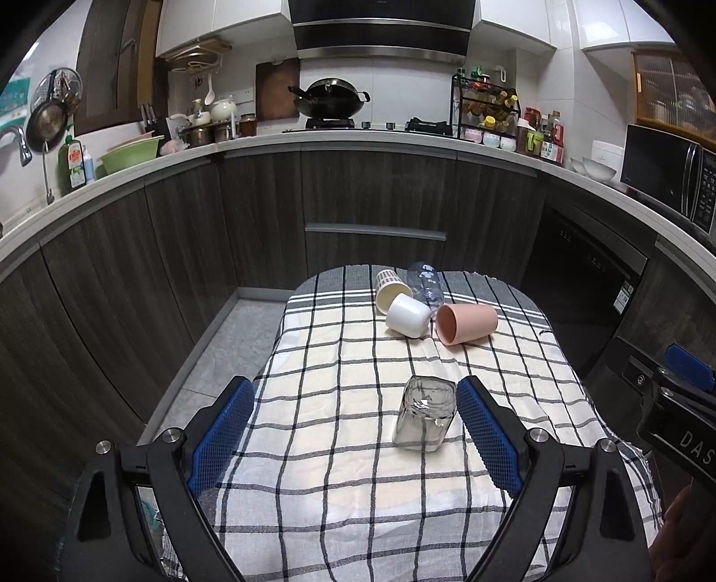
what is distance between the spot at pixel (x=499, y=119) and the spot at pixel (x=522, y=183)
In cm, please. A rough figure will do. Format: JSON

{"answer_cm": 50}

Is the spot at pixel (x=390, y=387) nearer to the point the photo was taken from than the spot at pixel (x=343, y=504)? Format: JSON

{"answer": false}

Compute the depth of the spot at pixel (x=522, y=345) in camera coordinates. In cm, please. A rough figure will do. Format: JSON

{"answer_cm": 48}

